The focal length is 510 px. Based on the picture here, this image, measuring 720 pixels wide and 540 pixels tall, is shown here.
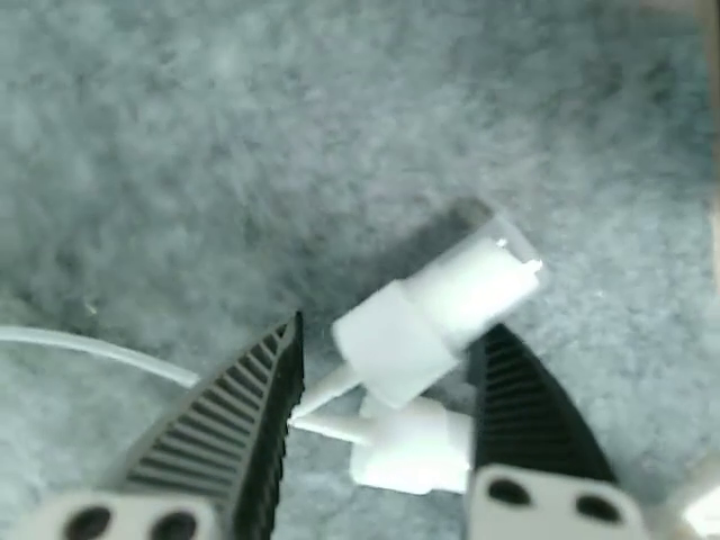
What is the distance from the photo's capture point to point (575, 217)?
0.11 metres

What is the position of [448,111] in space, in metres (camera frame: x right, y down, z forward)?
(0.017, -0.032, 0.097)

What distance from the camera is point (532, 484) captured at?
0.07 meters

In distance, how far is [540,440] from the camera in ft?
0.28

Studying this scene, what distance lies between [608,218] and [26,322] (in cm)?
13.1

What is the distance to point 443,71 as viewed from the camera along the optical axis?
9.3 cm

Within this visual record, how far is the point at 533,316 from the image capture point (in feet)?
0.39

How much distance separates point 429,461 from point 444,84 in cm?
8.2

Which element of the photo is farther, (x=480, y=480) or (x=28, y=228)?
(x=28, y=228)

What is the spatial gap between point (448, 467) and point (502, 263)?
51mm

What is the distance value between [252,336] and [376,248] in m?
0.04

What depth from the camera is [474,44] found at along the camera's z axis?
91mm

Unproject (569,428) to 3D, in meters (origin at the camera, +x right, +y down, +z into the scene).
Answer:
(0.037, 0.026, 0.089)

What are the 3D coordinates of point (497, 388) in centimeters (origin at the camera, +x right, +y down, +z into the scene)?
(2.7, 2.2, 10.0)

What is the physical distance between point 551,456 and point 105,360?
0.328 feet

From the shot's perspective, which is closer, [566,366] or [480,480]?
[480,480]

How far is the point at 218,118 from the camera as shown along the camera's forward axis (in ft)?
0.32

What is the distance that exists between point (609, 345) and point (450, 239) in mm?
48

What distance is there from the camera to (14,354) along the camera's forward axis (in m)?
0.12

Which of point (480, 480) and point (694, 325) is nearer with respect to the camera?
point (480, 480)

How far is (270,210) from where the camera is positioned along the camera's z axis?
10.5 cm
